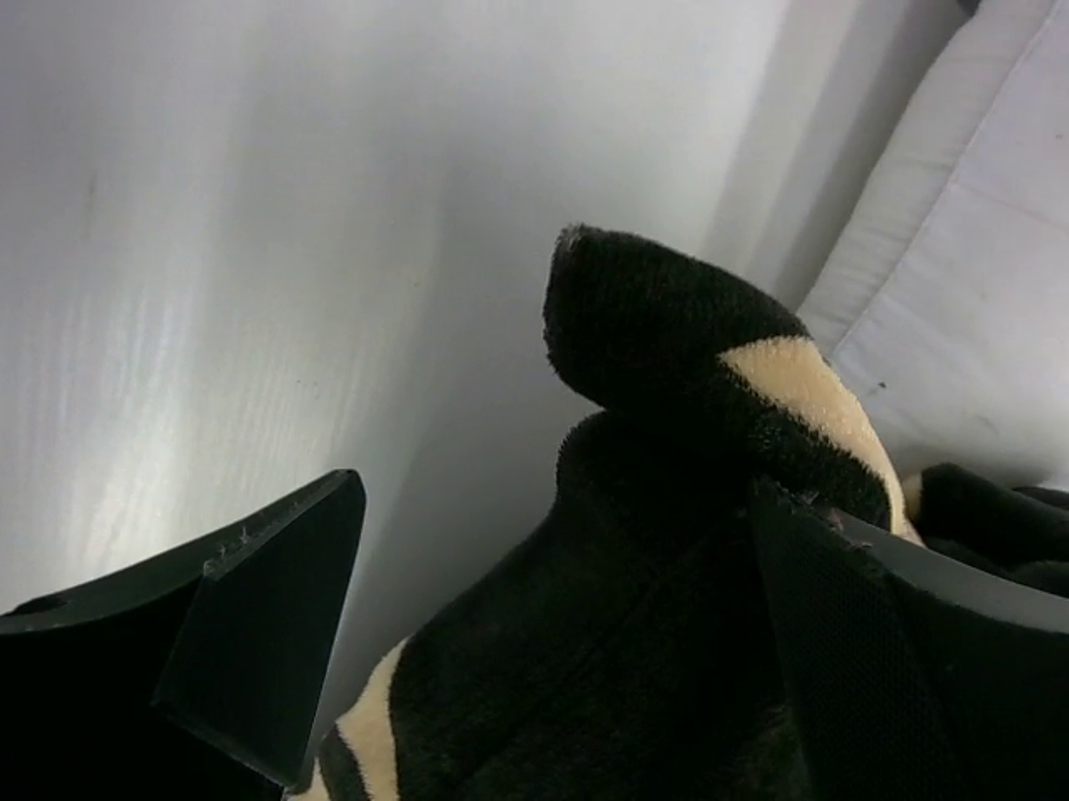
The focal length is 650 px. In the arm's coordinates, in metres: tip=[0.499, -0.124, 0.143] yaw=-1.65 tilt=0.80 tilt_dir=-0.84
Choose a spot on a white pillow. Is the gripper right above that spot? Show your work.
White pillow: at (937, 307)
Where the gripper would land: (366, 370)
Gap right in the picture: about 0.210 m
Gap up in the picture: about 0.015 m
Picture right, in the arm's axes = (cos(yaw), sin(yaw)) = (cos(-1.65), sin(-1.65)) = (-0.079, -0.997)
Picture up, in the arm's axes = (-sin(yaw), cos(yaw)) = (0.997, -0.079)
Move = gap right * picture right + gap up * picture up = 0.210 * (-0.079, -0.997) + 0.015 * (0.997, -0.079) = (-0.002, -0.211) m
New position = tip + move = (0.499, -0.124) + (-0.002, -0.211) = (0.497, -0.335) m
Distance to move = sqrt((-0.002)^2 + (-0.211)^2) = 0.211 m
Lined up (within 0.02 m)? 0.211 >= 0.02, so no
